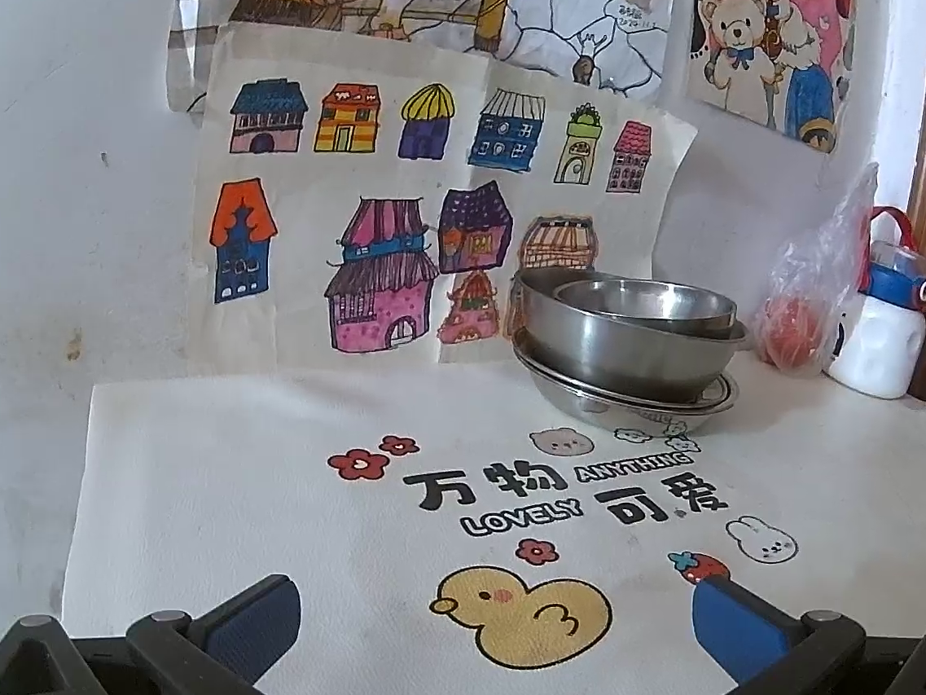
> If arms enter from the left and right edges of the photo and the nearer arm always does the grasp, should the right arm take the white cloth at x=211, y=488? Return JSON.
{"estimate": "no"}
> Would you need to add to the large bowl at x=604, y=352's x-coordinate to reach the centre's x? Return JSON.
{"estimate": "no"}
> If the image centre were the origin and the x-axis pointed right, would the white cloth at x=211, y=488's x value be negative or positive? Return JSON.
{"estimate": "negative"}
